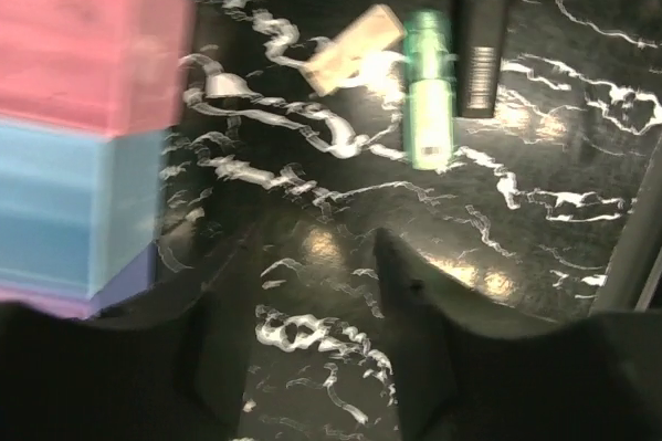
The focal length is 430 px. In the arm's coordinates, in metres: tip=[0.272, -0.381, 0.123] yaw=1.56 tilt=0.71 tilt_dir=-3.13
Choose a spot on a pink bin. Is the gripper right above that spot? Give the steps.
Pink bin: at (79, 42)
Spot straight below the gripper: (325, 183)
Gap right in the image ~ -0.140 m
Gap up in the image ~ 0.080 m
Image right, in the arm's axes = (cos(yaw), sin(yaw)) = (cos(1.56), sin(1.56)) = (0.011, 1.000)
Image up, in the arm's axes = (-sin(yaw), cos(yaw)) = (-1.000, 0.011)
Move = gap right * image right + gap up * image up = -0.140 * (0.011, 1.000) + 0.080 * (-1.000, 0.011) = (-0.082, -0.139) m
Target = tip + move = (0.272, -0.381) + (-0.082, -0.139) = (0.190, -0.520) m
Distance to move = sqrt((-0.082)**2 + (-0.139)**2) = 0.161 m
Lined up (within 0.02 m)? 0.161 >= 0.02, so no
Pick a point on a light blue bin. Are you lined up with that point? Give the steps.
Light blue bin: at (64, 202)
Spot straight below the gripper: (325, 183)
Gap right in the image ~ -0.158 m
Gap up in the image ~ -0.014 m
Image right, in the arm's axes = (cos(yaw), sin(yaw)) = (cos(1.56), sin(1.56)) = (0.011, 1.000)
Image up, in the arm's axes = (-sin(yaw), cos(yaw)) = (-1.000, 0.011)
Move = gap right * image right + gap up * image up = -0.158 * (0.011, 1.000) + (-0.014) * (-1.000, 0.011) = (0.012, -0.158) m
Target = tip + move = (0.272, -0.381) + (0.012, -0.158) = (0.284, -0.539) m
Distance to move = sqrt(0.012**2 + (-0.158)**2) = 0.158 m
Lined up (within 0.02 m)? 0.158 >= 0.02, so no
